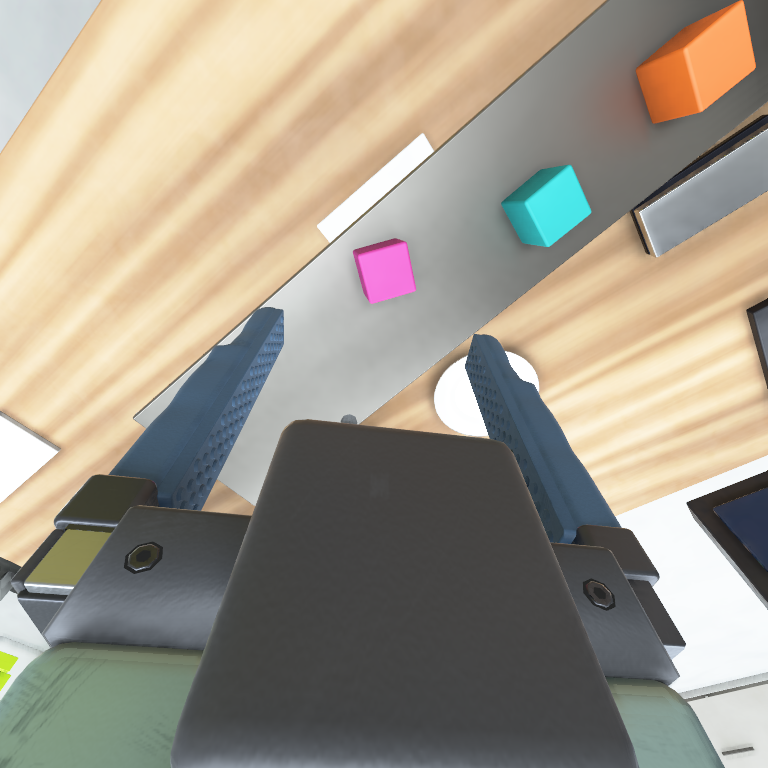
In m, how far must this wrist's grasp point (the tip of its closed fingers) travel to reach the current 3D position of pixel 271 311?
0.046

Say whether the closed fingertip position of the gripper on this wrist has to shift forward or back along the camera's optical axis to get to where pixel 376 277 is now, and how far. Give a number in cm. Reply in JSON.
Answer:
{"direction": "forward", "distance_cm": 8.9}

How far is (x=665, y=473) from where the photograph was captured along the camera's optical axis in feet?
1.880

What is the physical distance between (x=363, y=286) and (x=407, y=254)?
0.039m

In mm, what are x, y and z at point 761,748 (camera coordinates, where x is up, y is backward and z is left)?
(-2268, -2388, -2349)

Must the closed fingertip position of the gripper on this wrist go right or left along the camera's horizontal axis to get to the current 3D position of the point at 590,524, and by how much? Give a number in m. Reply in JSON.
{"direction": "right", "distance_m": 0.047}

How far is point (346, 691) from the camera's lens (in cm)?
2.6

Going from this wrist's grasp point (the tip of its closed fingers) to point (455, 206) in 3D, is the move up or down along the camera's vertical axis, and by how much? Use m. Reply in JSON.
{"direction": "up", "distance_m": 0.109}

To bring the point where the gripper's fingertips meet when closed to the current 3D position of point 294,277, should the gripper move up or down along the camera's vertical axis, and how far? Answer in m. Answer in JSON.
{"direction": "up", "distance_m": 0.058}

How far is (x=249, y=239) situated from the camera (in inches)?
15.59

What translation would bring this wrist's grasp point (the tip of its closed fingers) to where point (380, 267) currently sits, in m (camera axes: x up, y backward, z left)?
(0.057, -0.087, 0.000)

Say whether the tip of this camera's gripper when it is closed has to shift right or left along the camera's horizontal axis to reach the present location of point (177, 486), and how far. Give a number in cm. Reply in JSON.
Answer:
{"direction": "left", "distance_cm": 4.0}

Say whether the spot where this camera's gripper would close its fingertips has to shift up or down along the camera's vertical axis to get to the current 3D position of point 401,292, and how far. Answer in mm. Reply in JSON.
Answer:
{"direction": "up", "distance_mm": 43}

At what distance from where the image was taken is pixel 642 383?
488 mm

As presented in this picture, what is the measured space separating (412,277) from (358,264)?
3.8 centimetres

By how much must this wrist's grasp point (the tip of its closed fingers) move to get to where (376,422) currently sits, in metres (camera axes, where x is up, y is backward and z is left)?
(-0.072, -0.356, 0.008)

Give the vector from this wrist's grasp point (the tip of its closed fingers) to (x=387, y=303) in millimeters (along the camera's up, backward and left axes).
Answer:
(43, -132, -5)

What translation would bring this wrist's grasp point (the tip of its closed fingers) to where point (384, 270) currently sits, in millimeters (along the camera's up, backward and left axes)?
(56, -88, -3)

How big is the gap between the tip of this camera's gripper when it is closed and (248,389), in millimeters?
65

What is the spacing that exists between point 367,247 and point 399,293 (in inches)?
1.60
